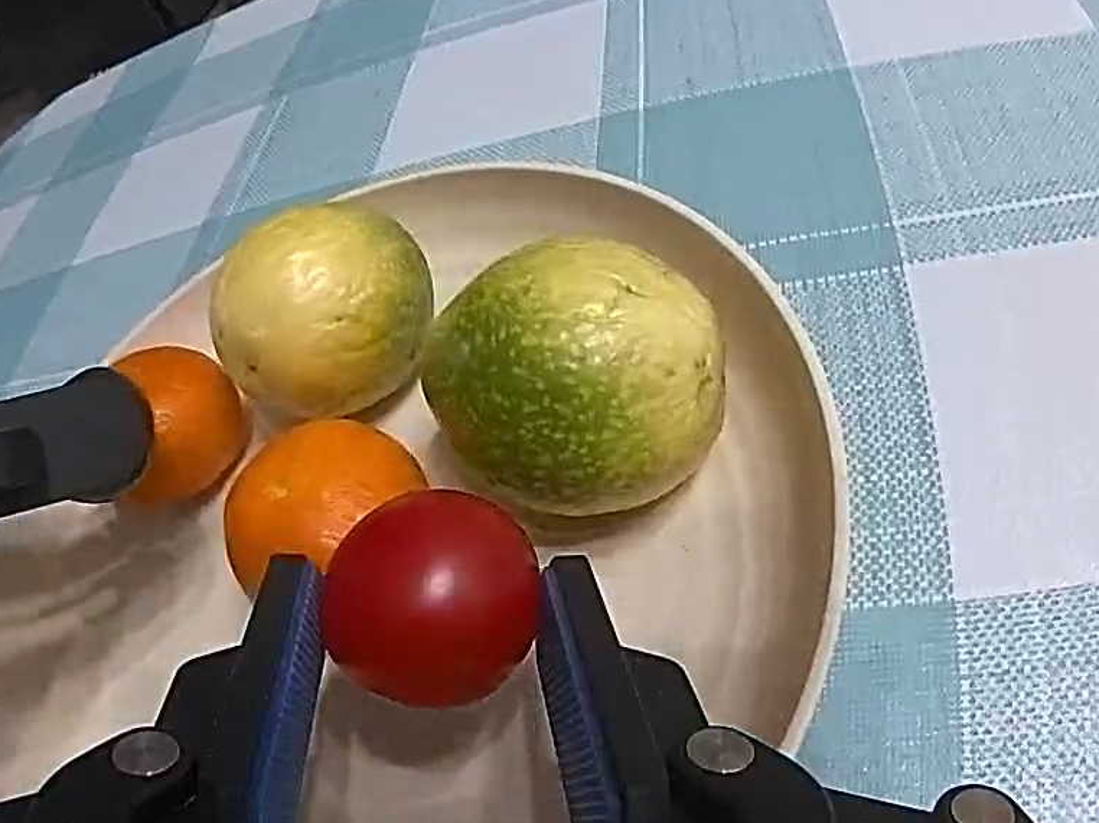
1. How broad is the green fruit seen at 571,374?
5.2 centimetres
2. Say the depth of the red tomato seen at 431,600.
11.9 centimetres
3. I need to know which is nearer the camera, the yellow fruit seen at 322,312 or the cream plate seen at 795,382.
the cream plate
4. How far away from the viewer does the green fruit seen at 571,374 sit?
14.2 centimetres
